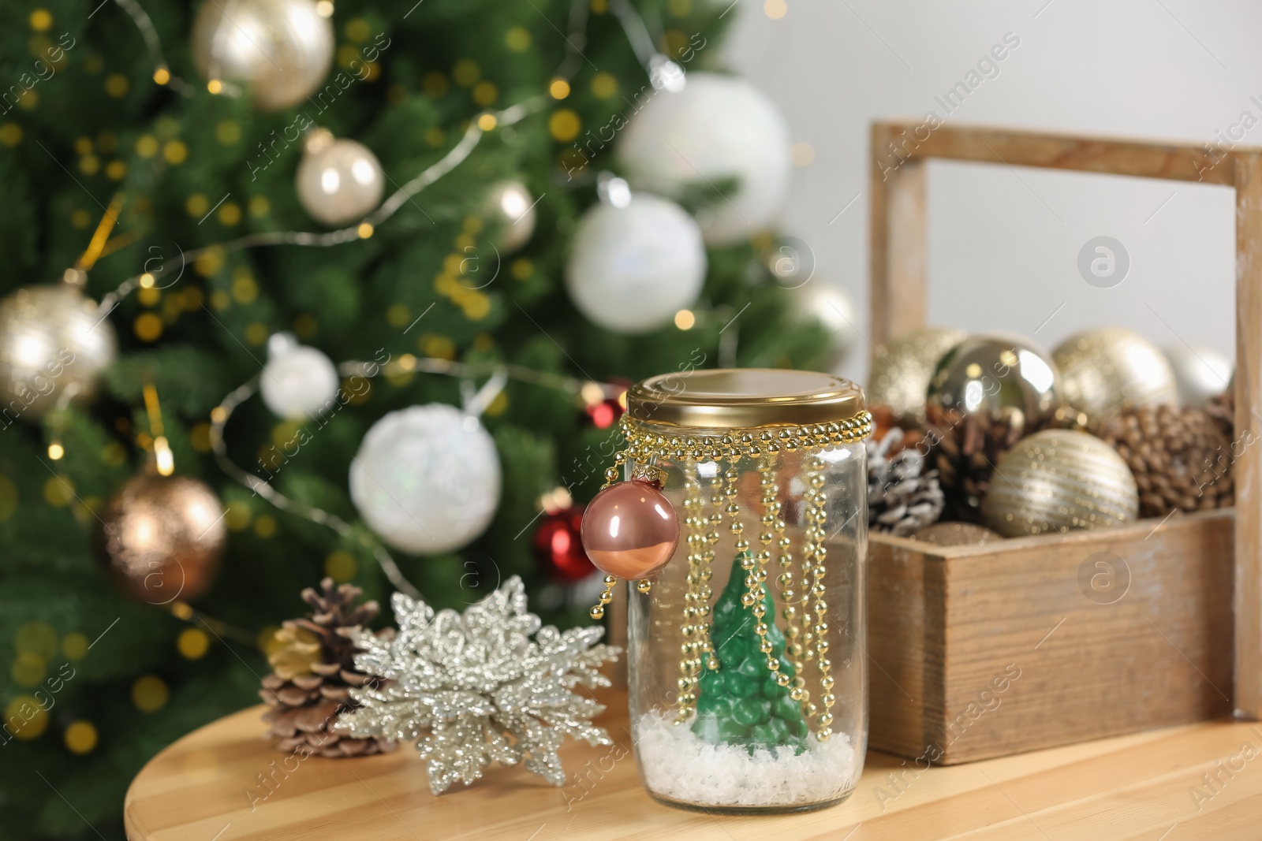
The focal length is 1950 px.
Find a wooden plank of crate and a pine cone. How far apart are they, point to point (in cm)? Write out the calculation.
Wooden plank of crate: pixel (1054, 153), depth ≈ 87.9 cm
Pine cone: pixel (319, 676), depth ≈ 79.0 cm
Difference in the image plane ≈ 38.9 cm
Depth difference = 87.9 - 79.0 = 8.9 cm
Total distance = √(difference in the image plane² + depth difference²) = √(38.9² + 8.9²) = 39.9 cm
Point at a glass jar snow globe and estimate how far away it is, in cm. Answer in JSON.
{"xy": [744, 586], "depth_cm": 71.0}
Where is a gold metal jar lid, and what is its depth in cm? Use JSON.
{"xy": [744, 399], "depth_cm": 69.2}
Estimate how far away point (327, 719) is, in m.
0.78
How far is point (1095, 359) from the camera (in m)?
0.89
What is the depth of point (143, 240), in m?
1.07
